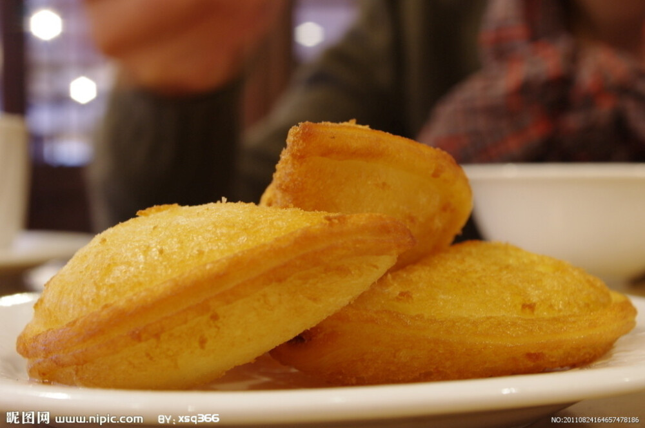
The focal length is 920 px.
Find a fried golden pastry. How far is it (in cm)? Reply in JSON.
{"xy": [200, 290], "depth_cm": 17.3}
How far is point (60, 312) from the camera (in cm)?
19.2
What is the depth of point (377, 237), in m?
0.182
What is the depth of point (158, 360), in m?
0.178
